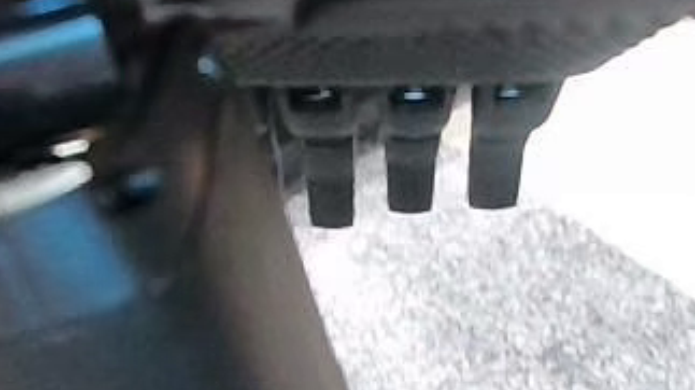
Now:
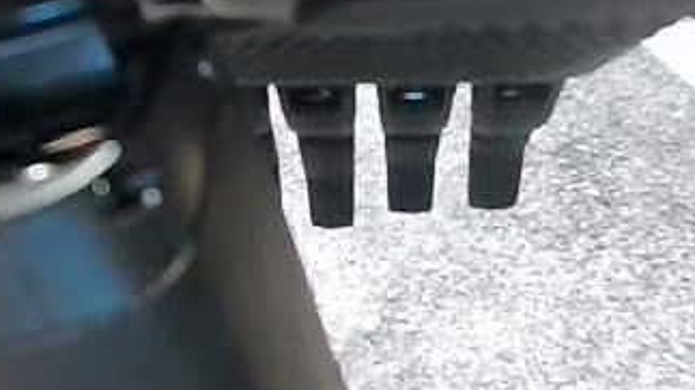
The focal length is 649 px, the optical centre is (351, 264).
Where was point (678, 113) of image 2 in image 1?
[658, 305]
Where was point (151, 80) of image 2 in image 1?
on the gripper
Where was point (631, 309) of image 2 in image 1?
out of view
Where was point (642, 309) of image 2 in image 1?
out of view
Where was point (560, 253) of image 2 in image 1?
out of view
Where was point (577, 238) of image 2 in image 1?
out of view
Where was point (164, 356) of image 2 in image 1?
on the gripper
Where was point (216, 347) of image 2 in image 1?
on the gripper
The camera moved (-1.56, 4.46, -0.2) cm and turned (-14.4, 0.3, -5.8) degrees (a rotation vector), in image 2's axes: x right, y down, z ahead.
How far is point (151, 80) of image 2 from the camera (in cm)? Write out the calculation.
Match in image 1: it moves with the camera, so can't triangulate
Depth ≈ 6.0 cm
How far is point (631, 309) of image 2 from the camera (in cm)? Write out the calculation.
Match in image 1: out of view, so can't triangulate
Depth ≈ 44.2 cm
